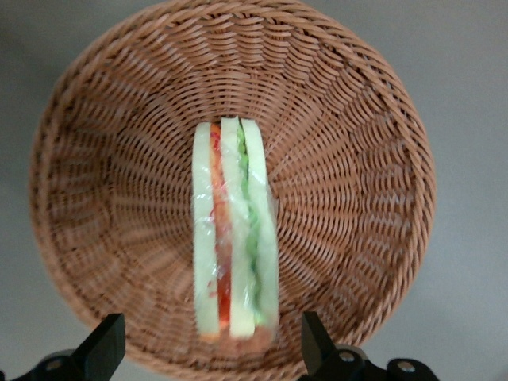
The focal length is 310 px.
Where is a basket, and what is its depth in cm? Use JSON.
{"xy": [103, 183], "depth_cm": 26.1}
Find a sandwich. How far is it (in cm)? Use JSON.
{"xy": [233, 238], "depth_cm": 17.7}
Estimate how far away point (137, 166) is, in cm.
25.6
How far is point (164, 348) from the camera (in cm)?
25.5
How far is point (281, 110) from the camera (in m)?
0.249
